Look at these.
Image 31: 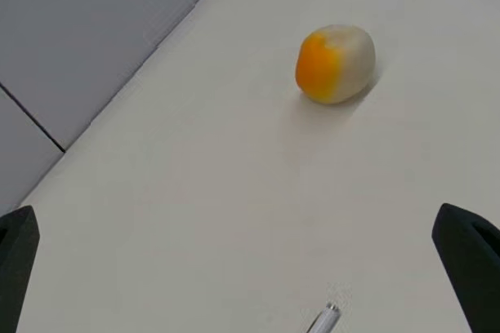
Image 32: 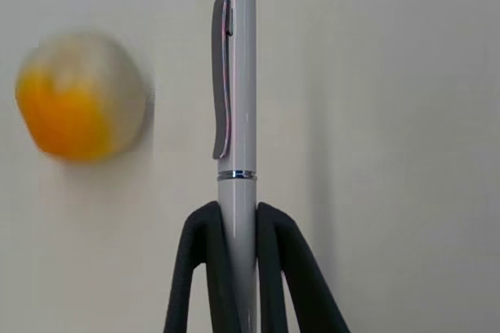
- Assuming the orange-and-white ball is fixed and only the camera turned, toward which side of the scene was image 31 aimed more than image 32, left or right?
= left
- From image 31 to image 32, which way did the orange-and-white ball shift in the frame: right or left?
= left
